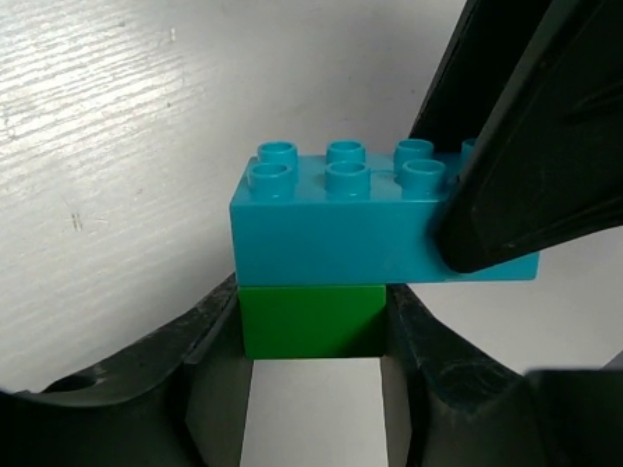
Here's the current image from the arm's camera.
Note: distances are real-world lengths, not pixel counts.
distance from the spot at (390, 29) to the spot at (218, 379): 21.0 centimeters
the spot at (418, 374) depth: 8.0 centimeters
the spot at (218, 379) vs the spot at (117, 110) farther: the spot at (117, 110)
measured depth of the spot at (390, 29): 26.1 centimeters
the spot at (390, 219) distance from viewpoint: 10.9 centimeters
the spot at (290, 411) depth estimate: 24.4 centimeters
